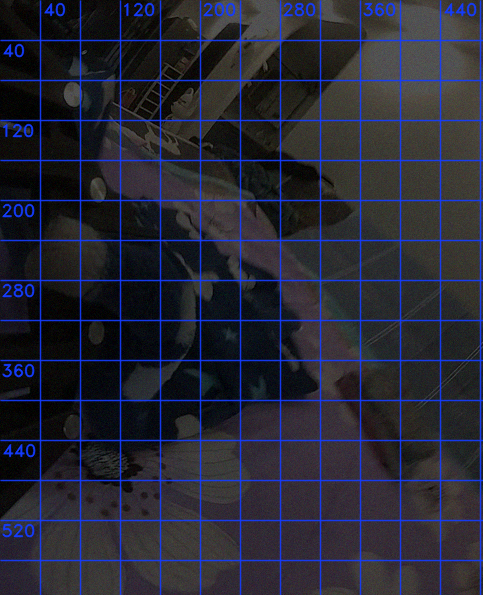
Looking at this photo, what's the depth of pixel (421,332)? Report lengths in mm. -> Close to 1052mm.
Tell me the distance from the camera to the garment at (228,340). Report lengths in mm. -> 390mm from the camera.
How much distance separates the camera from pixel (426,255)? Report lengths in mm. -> 1305mm or so.
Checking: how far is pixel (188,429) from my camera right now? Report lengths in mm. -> The depth is 261mm.
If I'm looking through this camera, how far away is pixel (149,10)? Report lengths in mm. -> Its depth is about 3545mm.
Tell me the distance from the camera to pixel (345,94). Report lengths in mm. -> Close to 1785mm.
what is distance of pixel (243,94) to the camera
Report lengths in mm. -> Close to 3345mm.
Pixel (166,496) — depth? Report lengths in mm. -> Looks like 209mm.
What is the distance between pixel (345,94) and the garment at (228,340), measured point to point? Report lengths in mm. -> The distance is about 2173mm.
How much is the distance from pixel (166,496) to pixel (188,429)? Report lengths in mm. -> Around 69mm.
